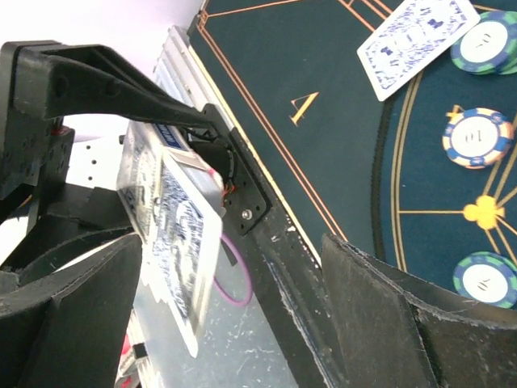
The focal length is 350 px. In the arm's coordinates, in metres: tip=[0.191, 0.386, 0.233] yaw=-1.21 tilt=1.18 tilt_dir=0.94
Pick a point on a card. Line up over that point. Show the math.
Card: at (426, 24)
Where the gripper would land: (227, 260)
Error right in the image ~ 0.003 m
Error up in the image ~ 0.172 m
Image right, in the arm's axes = (cos(yaw), sin(yaw)) = (cos(-1.21), sin(-1.21)) = (0.353, -0.936)
Image up, in the arm's axes = (-sin(yaw), cos(yaw)) = (0.936, 0.353)
Move = error right * image right + error up * image up = 0.003 * (0.353, -0.936) + 0.172 * (0.936, 0.353) = (0.162, 0.058) m
New position = tip + move = (0.191, 0.386) + (0.162, 0.058) = (0.353, 0.444) m
Distance to move = sqrt(0.162**2 + 0.058**2) = 0.172 m
Already lined up (within 0.02 m)? 0.172 >= 0.02, so no
